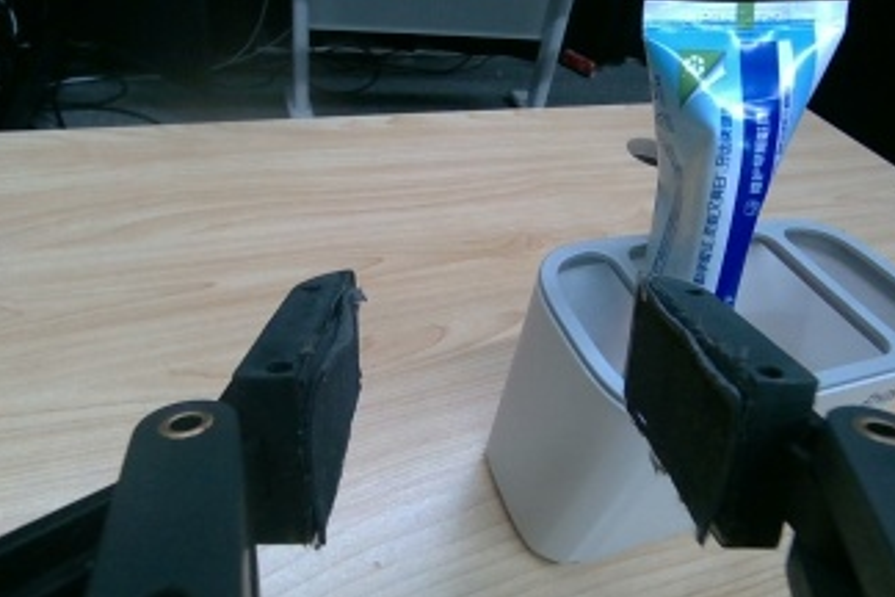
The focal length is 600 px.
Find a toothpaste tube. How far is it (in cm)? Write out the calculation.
Position in the image: (738, 56)
Endpoints: (745, 4), (745, 250)
Apparent span = 250 − 4 = 246 px
Actual span ≈ 7.1 cm
Distance = focal length × actual span ÷ apparent span = 600 × 7.1 ÷ 246 = 17.3 cm
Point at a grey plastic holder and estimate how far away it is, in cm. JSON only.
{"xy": [830, 297], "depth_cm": 22.2}
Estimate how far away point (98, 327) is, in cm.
29.9
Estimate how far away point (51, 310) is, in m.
0.30
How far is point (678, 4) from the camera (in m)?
0.17
